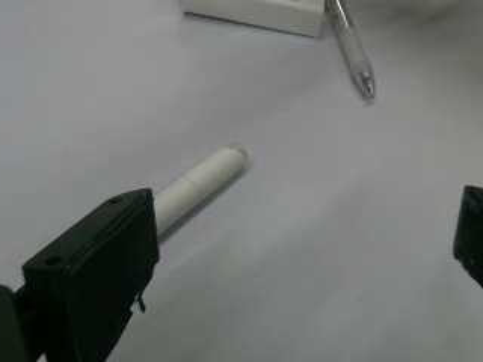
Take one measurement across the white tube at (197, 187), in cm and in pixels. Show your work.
True size ≈ 1.3 cm
Opposite edges: (186, 173), (206, 198)
Size in the image = √((206 − 186)² + (198 − 173)²) = 32 px
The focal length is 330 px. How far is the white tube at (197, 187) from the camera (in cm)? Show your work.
Distance from the camera = focal length × true size ÷ size in the image = 330 × 1.3 ÷ 32 = 13.4 cm
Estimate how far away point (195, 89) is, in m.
0.174
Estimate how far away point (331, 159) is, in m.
0.158
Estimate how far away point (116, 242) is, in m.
0.068
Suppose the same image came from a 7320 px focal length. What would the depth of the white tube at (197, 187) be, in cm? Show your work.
Distance from the camera = focal length × true size ÷ size in the image = 7320 × 1.3 ÷ 32 = 297.4 cm
